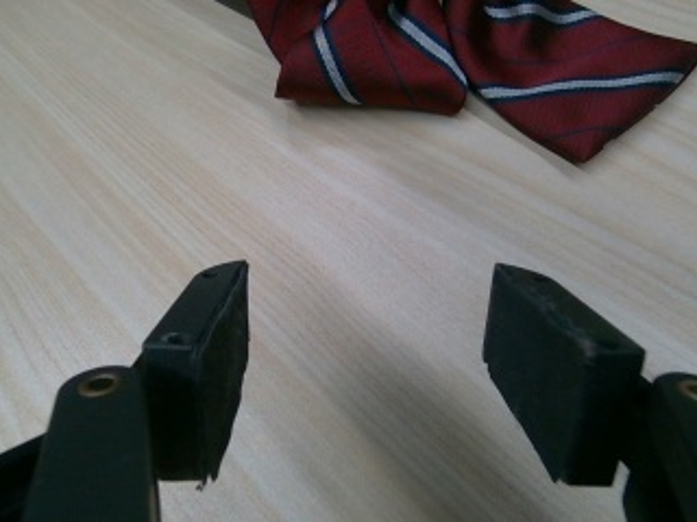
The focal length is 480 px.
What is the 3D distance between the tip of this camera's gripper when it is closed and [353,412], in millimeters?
40

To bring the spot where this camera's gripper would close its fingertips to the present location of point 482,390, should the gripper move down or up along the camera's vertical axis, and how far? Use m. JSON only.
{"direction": "down", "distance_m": 0.029}

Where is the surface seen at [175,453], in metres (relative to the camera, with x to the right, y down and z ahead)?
(-0.026, 0.029, 0.069)

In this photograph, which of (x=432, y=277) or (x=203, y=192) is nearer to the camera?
(x=432, y=277)

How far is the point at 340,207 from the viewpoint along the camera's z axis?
15.9 centimetres

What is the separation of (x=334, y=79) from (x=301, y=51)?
1.4 centimetres

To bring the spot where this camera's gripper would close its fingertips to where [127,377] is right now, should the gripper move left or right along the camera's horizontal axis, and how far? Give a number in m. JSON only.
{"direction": "left", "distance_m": 0.034}

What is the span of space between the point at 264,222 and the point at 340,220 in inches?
1.03

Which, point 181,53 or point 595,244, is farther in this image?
point 181,53

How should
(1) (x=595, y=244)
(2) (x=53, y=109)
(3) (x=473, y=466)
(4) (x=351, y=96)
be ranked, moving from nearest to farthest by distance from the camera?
1. (3) (x=473, y=466)
2. (1) (x=595, y=244)
3. (4) (x=351, y=96)
4. (2) (x=53, y=109)

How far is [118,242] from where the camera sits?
0.163 m

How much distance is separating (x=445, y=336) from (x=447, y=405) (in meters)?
0.019

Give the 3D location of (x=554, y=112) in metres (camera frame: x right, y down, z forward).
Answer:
(0.067, -0.049, 0.157)

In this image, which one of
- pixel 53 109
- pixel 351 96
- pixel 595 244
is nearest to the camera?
pixel 595 244

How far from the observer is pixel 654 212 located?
0.145 metres

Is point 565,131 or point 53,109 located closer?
point 565,131

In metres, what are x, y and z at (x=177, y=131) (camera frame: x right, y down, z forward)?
(-0.067, -0.051, 0.182)

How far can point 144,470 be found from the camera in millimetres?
50

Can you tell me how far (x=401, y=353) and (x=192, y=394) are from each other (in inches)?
3.13

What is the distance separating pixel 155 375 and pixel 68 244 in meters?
0.126

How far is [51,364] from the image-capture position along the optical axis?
0.146 metres

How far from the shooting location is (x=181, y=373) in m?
0.066

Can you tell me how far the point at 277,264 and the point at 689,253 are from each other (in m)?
0.120

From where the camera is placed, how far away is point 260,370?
139 mm

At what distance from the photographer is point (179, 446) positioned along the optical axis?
6.9 centimetres

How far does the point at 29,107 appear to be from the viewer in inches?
7.83

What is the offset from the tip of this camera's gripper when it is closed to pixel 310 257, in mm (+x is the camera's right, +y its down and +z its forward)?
(-15, -8, 40)
